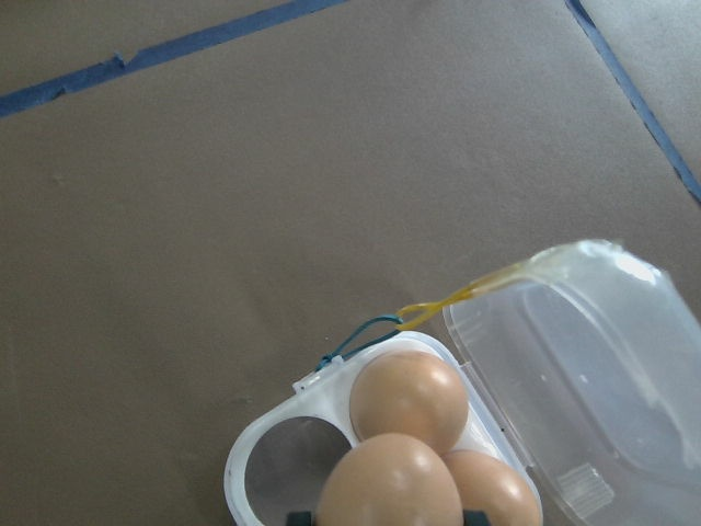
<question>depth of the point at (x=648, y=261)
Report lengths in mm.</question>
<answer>290</answer>
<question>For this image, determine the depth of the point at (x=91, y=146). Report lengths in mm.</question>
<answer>233</answer>
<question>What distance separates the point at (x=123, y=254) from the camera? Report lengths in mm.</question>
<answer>224</answer>
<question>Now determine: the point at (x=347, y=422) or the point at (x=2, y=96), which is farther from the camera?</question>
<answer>point at (x=2, y=96)</answer>
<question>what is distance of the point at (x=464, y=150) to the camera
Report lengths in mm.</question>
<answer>279</answer>
